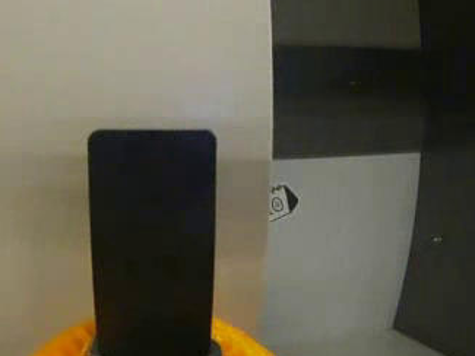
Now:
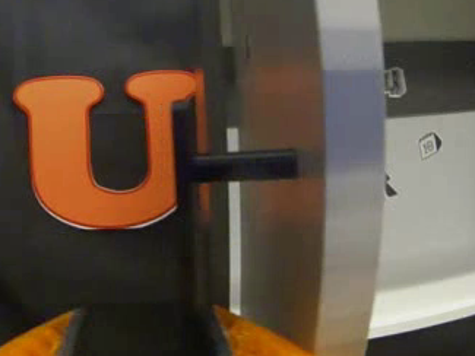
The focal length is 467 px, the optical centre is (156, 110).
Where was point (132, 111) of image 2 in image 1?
out of view
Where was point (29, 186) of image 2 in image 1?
out of view
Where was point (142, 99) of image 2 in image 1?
out of view
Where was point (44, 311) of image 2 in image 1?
out of view
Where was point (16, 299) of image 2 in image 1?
out of view
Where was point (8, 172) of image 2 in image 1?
out of view
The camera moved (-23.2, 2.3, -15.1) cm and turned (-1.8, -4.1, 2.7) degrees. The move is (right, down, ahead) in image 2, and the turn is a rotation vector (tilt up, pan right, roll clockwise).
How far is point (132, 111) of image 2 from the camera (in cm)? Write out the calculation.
Same point in image 1: out of view, so can't triangulate
Depth by eye ≈ 79.1 cm
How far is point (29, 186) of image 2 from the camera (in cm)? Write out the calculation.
Same point in image 1: out of view, so can't triangulate
Depth by eye ≈ 78.6 cm
